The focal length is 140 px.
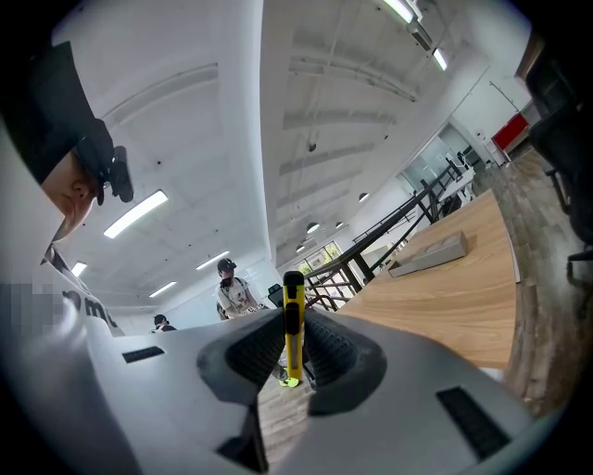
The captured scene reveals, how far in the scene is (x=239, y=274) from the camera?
5.251m

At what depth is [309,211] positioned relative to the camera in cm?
616.5

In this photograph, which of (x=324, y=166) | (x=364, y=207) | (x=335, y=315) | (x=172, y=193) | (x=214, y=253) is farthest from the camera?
(x=364, y=207)

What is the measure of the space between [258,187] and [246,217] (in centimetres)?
296.1

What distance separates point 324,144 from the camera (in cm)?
344.0

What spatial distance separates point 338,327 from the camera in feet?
0.249

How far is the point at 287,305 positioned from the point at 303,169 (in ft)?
14.409

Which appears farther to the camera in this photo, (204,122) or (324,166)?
(324,166)

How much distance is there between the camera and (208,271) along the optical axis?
4962 mm

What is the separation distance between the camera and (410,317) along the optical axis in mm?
347

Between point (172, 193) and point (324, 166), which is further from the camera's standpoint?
point (324, 166)

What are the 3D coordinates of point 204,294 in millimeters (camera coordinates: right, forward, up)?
(-3521, 4607, -2153)

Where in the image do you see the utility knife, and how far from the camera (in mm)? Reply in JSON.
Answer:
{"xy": [292, 306], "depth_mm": 104}

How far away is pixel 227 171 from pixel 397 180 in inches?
264.40

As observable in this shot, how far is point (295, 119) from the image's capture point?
2.358 meters

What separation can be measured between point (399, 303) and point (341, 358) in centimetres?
57.9

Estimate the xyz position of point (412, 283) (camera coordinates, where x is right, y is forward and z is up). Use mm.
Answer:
(513, 498, -199)

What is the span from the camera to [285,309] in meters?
0.104
